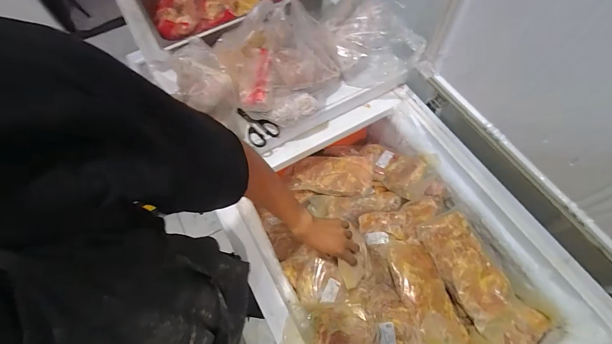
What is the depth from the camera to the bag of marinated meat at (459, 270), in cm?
74.1
